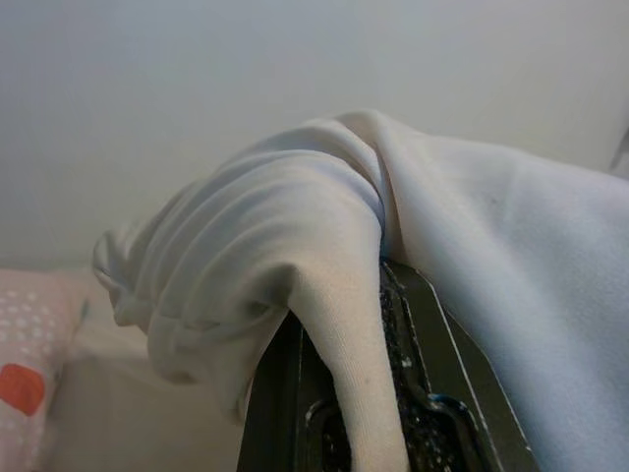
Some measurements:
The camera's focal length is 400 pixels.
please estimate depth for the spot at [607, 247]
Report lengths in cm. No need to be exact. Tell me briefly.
In camera coordinates, the spot at [607, 247] has a depth of 9 cm.
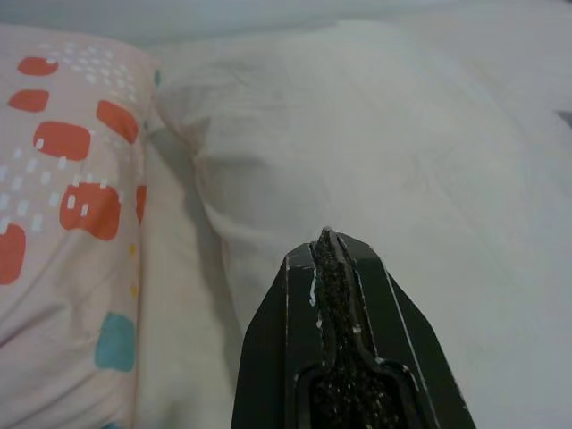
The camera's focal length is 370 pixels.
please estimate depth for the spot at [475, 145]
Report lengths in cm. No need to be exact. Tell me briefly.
In camera coordinates, the spot at [475, 145] has a depth of 30 cm.
